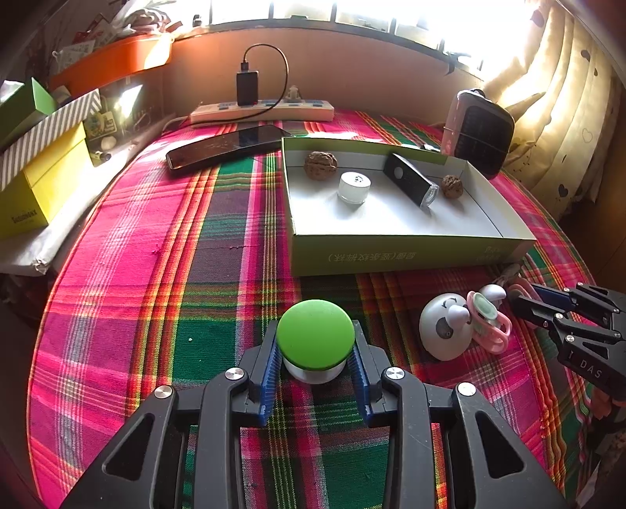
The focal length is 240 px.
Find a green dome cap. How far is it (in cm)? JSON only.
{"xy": [315, 332], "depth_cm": 9.9}
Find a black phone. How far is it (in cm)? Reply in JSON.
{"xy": [227, 145], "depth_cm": 25.1}
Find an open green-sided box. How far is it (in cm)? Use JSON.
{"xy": [390, 257], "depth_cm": 14.8}
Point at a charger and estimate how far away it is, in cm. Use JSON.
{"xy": [247, 88], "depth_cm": 32.1}
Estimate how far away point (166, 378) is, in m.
0.10
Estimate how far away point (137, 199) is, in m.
0.20
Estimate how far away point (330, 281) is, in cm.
15.5
